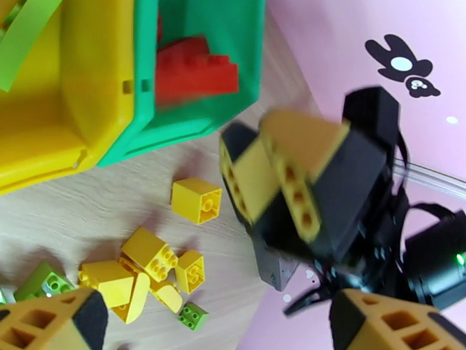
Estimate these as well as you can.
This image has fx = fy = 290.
Relative to the jaws, the side-to-side position of the yellow bin located at column 96, row 54 is 6.3 cm left.
The gripper, to aim squarely at the yellow bin located at column 96, row 54, must move in the image up.
